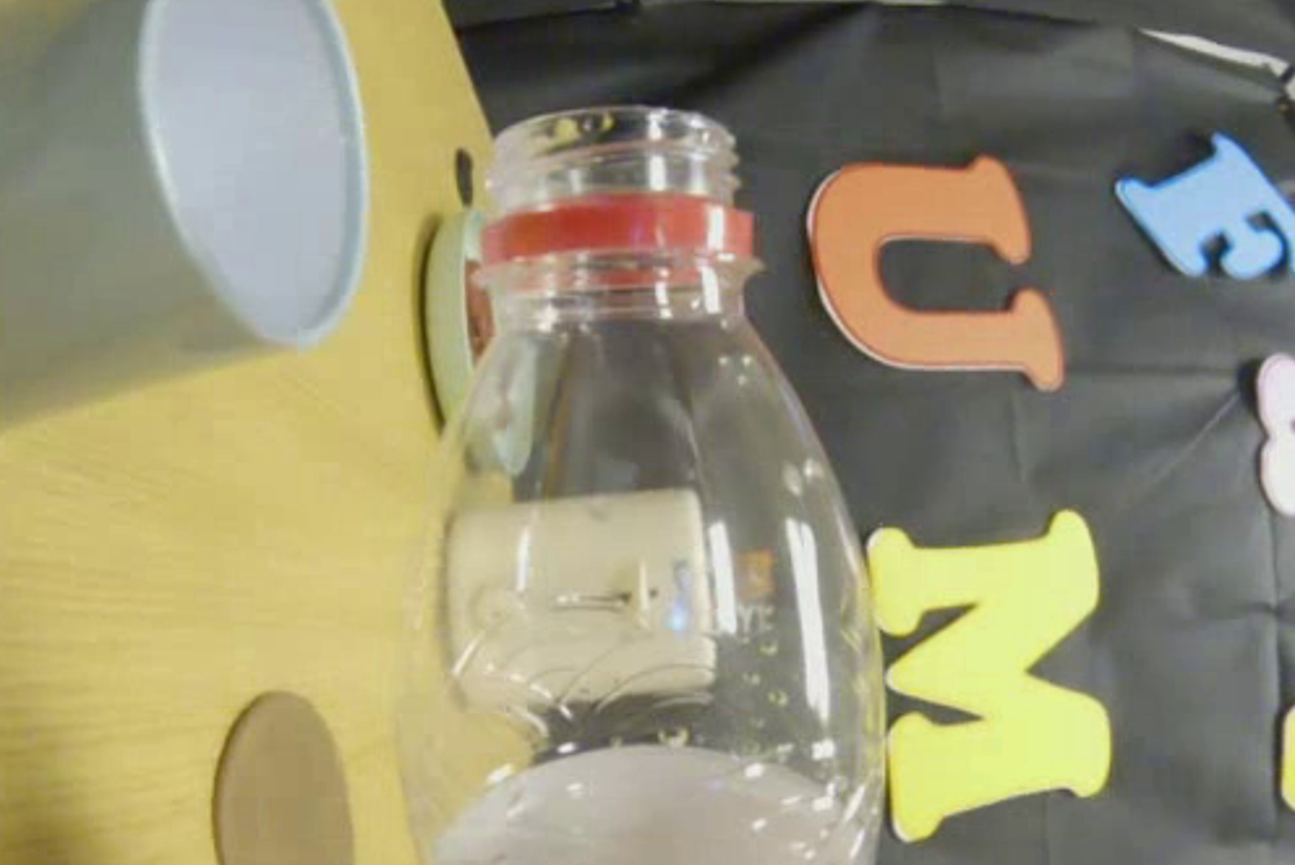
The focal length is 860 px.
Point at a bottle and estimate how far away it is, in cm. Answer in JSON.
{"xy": [638, 691], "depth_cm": 8.9}
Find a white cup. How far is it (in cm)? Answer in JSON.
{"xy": [126, 90], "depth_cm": 6.7}
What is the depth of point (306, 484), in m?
0.35
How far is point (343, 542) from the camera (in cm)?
37.3
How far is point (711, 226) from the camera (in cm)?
9.3
